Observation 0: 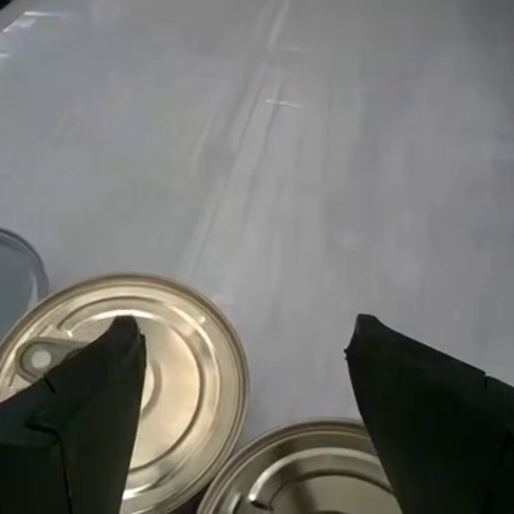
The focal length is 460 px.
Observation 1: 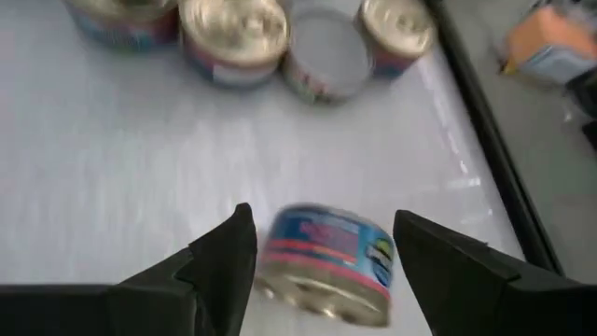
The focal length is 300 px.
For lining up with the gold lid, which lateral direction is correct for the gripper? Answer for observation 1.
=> right
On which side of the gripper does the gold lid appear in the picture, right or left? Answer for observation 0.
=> left
